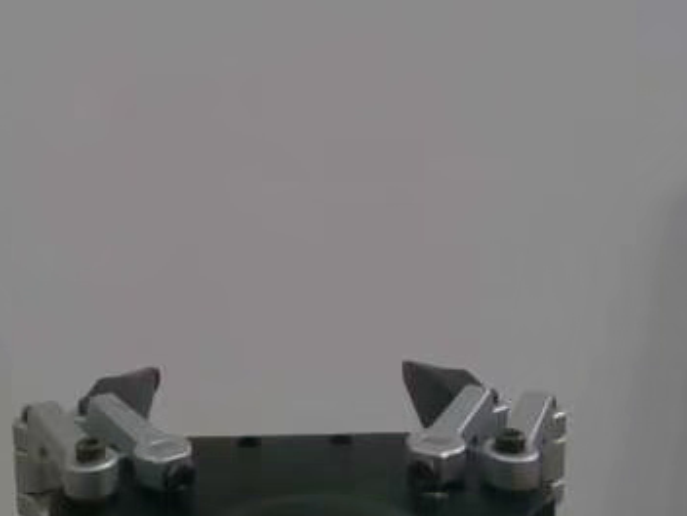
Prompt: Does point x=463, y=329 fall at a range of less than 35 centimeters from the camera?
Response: No

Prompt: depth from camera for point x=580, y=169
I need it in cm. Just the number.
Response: 70.4

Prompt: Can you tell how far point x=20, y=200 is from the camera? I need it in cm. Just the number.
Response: 60.2

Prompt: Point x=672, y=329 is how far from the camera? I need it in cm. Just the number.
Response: 69.7

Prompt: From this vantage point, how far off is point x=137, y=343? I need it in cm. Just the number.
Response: 60.6

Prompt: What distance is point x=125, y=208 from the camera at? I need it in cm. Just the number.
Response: 61.8

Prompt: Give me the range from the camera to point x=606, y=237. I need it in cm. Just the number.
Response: 70.0

